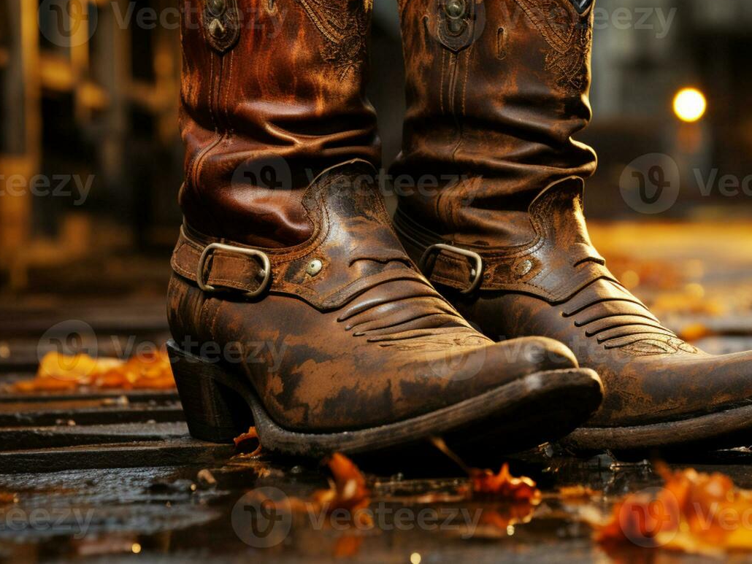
Prompt: Estimate the camera's range to the boot shaft at 269,68. Tell me briefly.
Response: I'd say 40.1 inches.

Prompt: Is the separation between the brown leather cowboy boot at 318,224 and the camera under 50 inches?
Response: yes

Prompt: How far does the camera sit from the surface at 474,87? Tell me briefly.
Response: 42.6 inches.

Prompt: Give me the depth of the surface at 328,435. Tell me briefly.
Response: Its depth is about 37.1 inches.

Prompt: I need to know if the pair of cowboy boots is closer than 80 inches to the camera.
Response: yes

Prompt: So how far away from us is the metal buckle at 238,251 in this picture? Tell me briefly.
Response: Roughly 39.8 inches.

